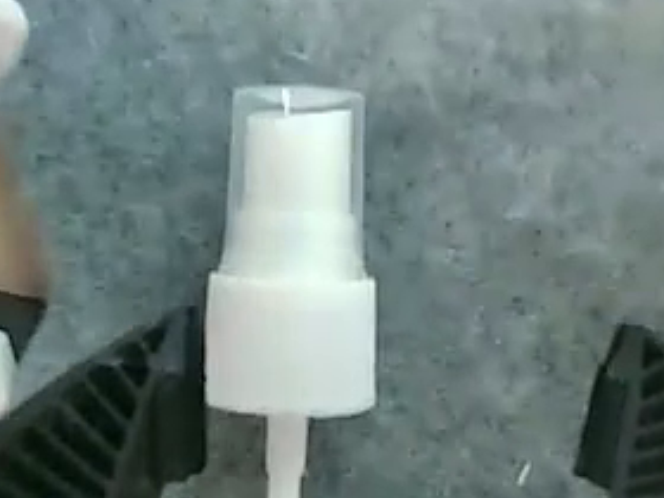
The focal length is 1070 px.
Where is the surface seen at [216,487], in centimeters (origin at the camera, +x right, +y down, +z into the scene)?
(-1.7, 3.4, 15.6)

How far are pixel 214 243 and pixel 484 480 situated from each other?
51mm

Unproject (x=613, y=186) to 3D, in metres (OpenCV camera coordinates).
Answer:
(0.040, -0.009, 0.152)

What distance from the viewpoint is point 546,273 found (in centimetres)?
15.3

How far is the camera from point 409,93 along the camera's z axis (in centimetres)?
15.0

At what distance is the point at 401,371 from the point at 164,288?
0.036 meters

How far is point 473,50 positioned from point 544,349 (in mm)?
44

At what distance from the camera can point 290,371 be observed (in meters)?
0.129

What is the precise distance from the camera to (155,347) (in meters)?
0.127

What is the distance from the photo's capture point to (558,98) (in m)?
0.151

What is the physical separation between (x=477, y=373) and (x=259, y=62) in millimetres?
54

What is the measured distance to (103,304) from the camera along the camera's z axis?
0.153 metres

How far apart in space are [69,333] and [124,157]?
0.087 ft

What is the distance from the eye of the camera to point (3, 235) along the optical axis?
148 millimetres

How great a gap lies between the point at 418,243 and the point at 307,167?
2.8 cm

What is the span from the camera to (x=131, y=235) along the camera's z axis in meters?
0.152

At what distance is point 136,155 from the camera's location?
15.0 centimetres

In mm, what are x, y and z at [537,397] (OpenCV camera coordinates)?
(29, 21, 155)
